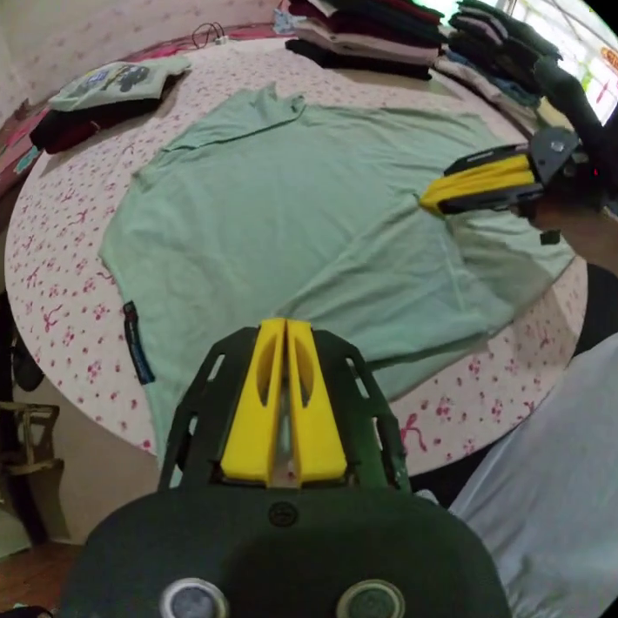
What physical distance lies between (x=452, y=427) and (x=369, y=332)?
4.72 inches

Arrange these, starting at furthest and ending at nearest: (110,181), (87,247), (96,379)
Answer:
1. (110,181)
2. (87,247)
3. (96,379)

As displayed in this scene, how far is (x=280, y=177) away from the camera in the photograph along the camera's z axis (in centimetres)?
27.2

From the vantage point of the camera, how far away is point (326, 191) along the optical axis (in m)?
0.268

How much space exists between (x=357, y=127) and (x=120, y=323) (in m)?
0.438

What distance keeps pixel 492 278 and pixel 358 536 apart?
30.6cm

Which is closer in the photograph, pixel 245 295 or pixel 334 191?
pixel 245 295

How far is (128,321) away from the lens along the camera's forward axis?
18.8 cm

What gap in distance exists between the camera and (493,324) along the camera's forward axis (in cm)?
22.3

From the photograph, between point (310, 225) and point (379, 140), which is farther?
point (379, 140)

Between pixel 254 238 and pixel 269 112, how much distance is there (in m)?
0.272

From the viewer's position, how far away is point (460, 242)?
0.845 feet

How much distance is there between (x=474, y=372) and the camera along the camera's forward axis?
0.680 feet

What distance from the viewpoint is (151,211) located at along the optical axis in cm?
23.8

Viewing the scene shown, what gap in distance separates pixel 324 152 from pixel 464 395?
335mm

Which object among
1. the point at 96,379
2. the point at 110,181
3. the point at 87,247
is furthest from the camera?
the point at 110,181

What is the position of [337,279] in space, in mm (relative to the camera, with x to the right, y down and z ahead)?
(25, -26, 215)

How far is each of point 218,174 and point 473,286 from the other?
32.5 cm

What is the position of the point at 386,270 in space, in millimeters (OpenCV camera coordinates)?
(72, -36, 220)

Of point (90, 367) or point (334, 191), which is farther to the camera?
point (334, 191)

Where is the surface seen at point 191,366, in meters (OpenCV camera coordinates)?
(-0.098, 0.047, 0.185)

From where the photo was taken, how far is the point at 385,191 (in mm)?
278

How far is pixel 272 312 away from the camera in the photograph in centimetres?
20.7
